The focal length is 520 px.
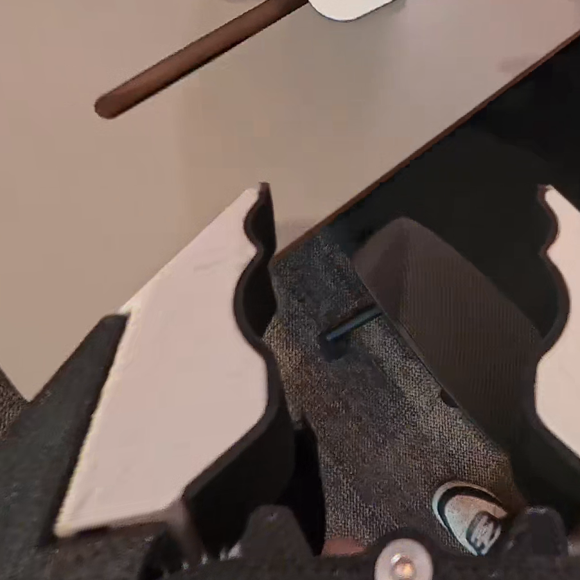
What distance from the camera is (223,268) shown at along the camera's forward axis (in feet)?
0.344

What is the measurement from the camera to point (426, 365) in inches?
15.80

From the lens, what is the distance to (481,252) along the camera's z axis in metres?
0.625

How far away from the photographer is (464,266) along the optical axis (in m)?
0.404

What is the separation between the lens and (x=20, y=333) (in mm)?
420

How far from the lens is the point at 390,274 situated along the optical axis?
406 mm
